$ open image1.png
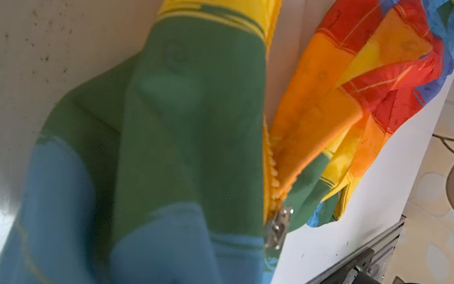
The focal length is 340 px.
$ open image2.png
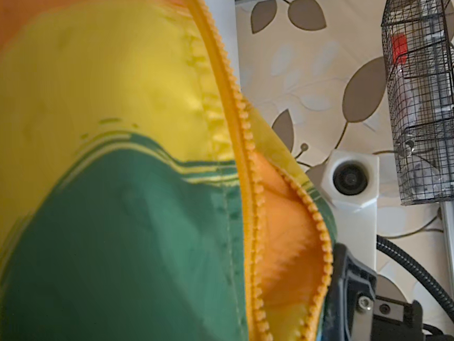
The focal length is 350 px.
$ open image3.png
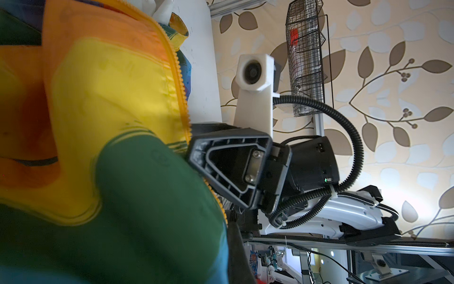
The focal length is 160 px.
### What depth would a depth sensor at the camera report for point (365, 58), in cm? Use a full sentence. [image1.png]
The range from the camera to point (365, 58) is 27 cm.

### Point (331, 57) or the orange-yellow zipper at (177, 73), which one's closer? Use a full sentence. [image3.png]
Comparing the orange-yellow zipper at (177, 73) with point (331, 57), the nearer to the camera is the orange-yellow zipper at (177, 73).

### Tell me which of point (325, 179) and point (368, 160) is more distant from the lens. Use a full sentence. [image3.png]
Of point (325, 179) and point (368, 160), the one with the larger depth is point (368, 160).

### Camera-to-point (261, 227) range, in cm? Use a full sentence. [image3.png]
The estimated depth of point (261, 227) from the camera is 41 cm.

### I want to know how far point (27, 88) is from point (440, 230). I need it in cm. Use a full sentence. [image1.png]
Going straight from point (27, 88) to point (440, 230) covers 82 cm.

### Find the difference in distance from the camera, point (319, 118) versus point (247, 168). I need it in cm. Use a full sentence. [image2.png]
The extra depth of point (319, 118) over point (247, 168) is 70 cm.

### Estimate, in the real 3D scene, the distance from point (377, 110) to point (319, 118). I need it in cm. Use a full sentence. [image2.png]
The distance from point (377, 110) to point (319, 118) is 13 cm.

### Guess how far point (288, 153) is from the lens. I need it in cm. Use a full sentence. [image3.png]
The distance from the camera to point (288, 153) comes out to 17 cm.

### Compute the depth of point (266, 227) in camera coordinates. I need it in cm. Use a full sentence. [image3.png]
The estimated depth of point (266, 227) from the camera is 41 cm.

